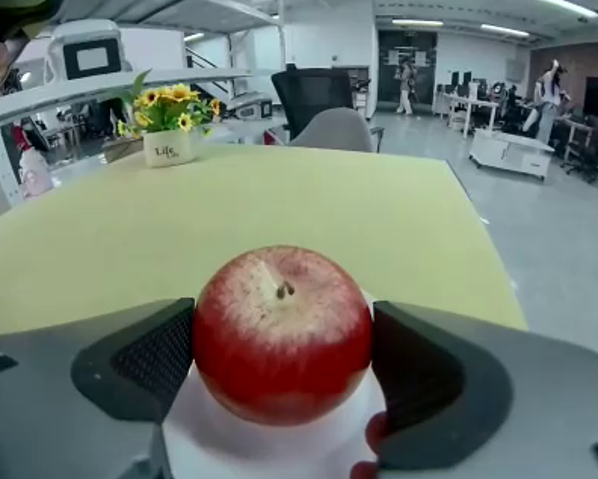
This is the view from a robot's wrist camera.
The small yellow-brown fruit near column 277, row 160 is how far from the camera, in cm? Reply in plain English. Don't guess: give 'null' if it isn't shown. null
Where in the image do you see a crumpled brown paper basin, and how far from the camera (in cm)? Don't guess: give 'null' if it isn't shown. null
